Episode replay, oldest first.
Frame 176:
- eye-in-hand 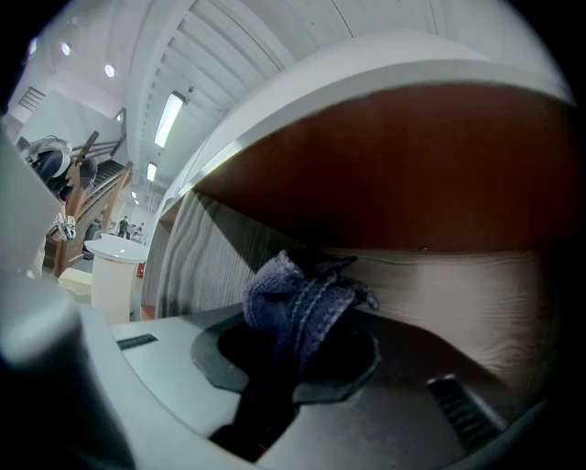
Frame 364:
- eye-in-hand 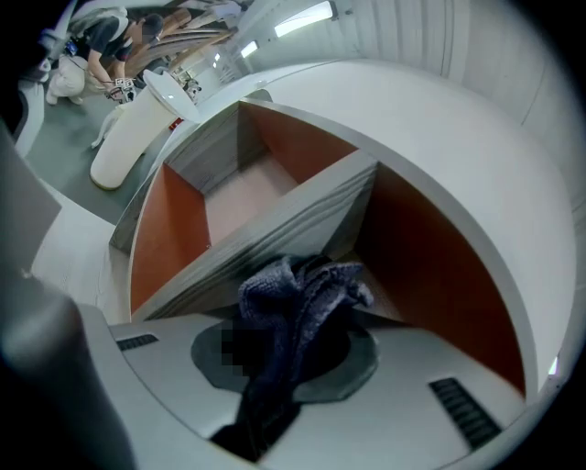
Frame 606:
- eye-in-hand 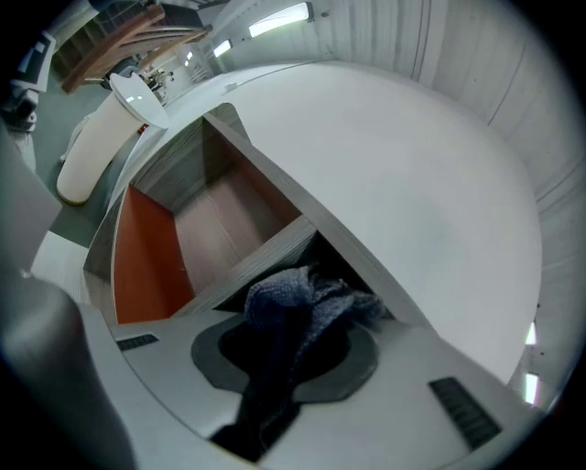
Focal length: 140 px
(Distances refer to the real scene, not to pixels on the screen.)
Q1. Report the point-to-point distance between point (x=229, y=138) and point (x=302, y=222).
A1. The distance separating point (x=229, y=138) and point (x=302, y=222) is roughly 124mm.

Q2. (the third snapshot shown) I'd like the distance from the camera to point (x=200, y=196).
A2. The z-distance from the camera to point (x=200, y=196) is 290mm.

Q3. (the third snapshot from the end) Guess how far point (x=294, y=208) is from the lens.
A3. The camera sees point (x=294, y=208) at a depth of 73mm.

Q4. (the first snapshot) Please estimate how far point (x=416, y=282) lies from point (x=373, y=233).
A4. The real-world distance between point (x=416, y=282) and point (x=373, y=233) is approximately 75mm.

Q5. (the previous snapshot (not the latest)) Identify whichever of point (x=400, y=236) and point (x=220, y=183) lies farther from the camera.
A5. Of point (x=400, y=236) and point (x=220, y=183), the camera is farther from point (x=220, y=183).

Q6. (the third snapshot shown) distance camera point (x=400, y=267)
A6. The range from the camera to point (x=400, y=267) is 171mm.

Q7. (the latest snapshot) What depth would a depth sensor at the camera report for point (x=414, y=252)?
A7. The depth of point (x=414, y=252) is 173mm.

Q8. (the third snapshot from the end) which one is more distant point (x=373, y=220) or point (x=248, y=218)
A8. Of the two, point (x=373, y=220) and point (x=248, y=218), the farther is point (x=248, y=218).

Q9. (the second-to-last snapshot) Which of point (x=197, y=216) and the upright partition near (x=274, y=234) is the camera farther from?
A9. Between point (x=197, y=216) and the upright partition near (x=274, y=234), the object deeper in the scene is point (x=197, y=216).

